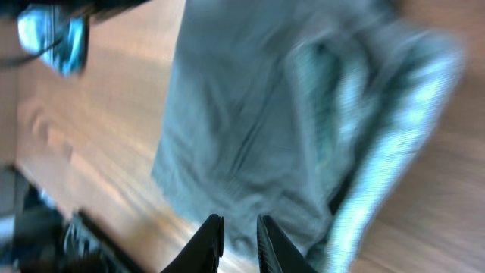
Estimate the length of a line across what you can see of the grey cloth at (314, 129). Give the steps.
Real size ~ 30.9 cm
Edge pixels: (166, 101), (420, 149)
Size in pixels = sqrt((420 - 166)**2 + (149 - 101)**2) = 258 px
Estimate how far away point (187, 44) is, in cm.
33.6
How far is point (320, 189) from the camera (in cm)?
24.8
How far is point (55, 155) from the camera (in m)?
0.573
